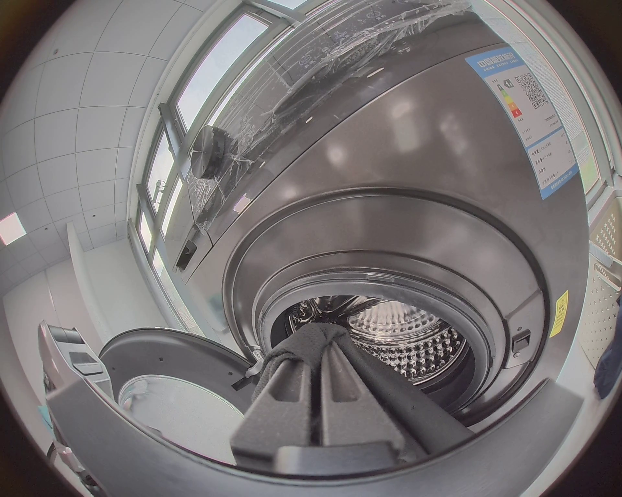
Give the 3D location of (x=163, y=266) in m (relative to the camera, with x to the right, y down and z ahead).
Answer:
(-2.493, 0.312, 2.283)

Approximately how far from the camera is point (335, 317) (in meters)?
0.549

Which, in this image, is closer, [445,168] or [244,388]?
[445,168]

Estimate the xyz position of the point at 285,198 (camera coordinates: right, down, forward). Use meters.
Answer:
(-0.021, -0.042, 0.139)

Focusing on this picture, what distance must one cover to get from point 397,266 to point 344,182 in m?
0.077

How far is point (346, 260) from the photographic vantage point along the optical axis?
0.473 feet

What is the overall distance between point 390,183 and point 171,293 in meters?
3.342

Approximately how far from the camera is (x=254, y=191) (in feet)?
0.484

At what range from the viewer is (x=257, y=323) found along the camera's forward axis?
240 mm

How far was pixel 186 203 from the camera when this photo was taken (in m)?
0.208

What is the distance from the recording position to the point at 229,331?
291mm

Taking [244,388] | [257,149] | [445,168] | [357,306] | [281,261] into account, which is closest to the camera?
[445,168]

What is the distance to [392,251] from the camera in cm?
12.4

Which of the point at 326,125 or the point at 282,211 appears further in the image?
the point at 282,211

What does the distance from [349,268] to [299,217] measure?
0.203 ft

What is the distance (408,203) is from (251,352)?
0.357 meters

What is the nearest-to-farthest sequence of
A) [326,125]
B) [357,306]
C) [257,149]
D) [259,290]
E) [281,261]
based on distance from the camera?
1. [326,125]
2. [257,149]
3. [281,261]
4. [259,290]
5. [357,306]

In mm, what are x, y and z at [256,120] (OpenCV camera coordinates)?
(-47, -109, 118)

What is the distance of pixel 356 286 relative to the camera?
13.9cm

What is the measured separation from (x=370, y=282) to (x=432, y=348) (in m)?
0.430

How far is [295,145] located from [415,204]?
98 millimetres

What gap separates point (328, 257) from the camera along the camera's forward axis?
0.151 metres

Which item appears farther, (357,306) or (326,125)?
(357,306)
